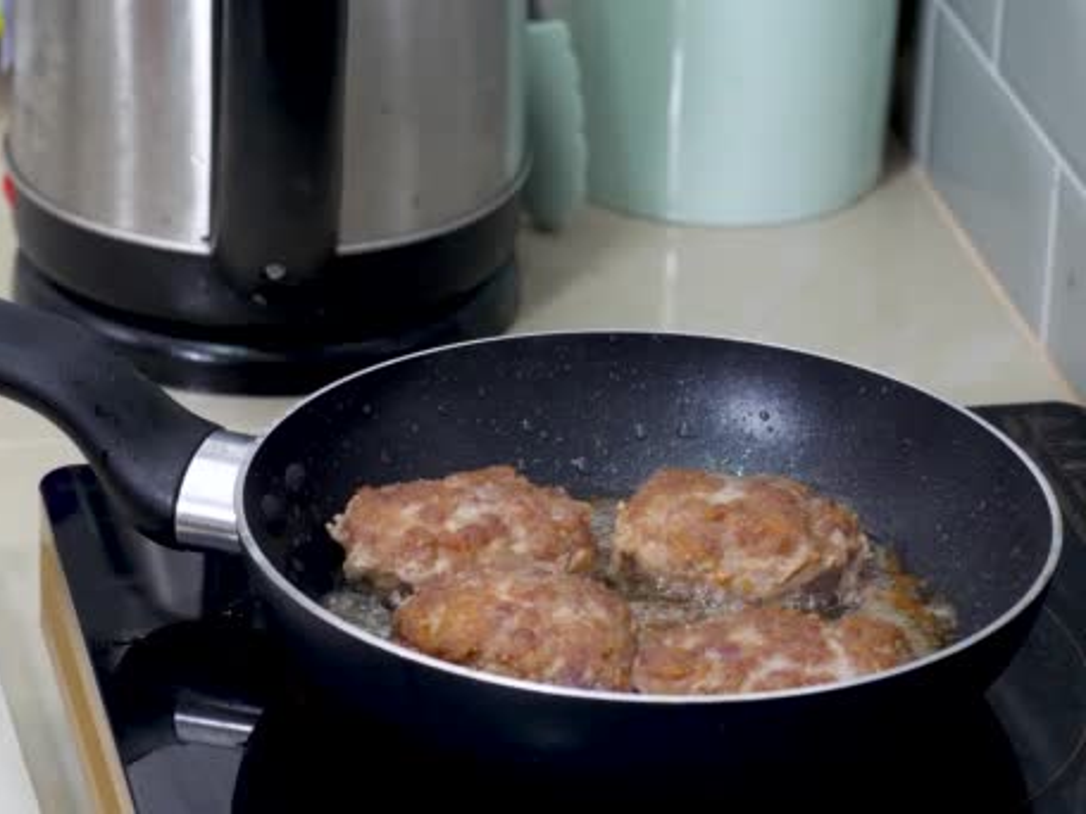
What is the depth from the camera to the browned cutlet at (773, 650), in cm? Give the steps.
Edges: (633, 659), (911, 640)
Physical size across the view ≈ 8.1 cm
Size in pixels = √((911 - 633)² + (659 - 640)²) = 279 px
Focal length ≈ 3490 px
Distance = focal length · physical size / size in pixels = 3490 · 8.1 / 279 = 101.3 cm
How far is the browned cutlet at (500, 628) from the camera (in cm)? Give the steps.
Edges: (398, 605), (636, 648)
Physical size across the view ≈ 7.1 cm
Size in pixels = √((636 - 398)² + (648 - 605)²) = 242 px
Distance = focal length · physical size / size in pixels = 3490 · 7.1 / 242 = 102.4 cm
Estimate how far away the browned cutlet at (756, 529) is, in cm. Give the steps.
Edges: (611, 529), (869, 549)
Physical size across the view ≈ 8.1 cm
Size in pixels = √((869 - 611)² + (549 - 529)²) = 259 px
Distance = focal length · physical size / size in pixels = 3490 · 8.1 / 259 = 109.1 cm
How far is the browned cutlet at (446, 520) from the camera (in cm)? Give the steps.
Edges: (330, 536), (592, 510)
Physical size across the view ≈ 8.3 cm
Size in pixels = √((592 - 330)² + (536 - 510)²) = 263 px
Distance = focal length · physical size / size in pixels = 3490 · 8.3 / 263 = 110.1 cm
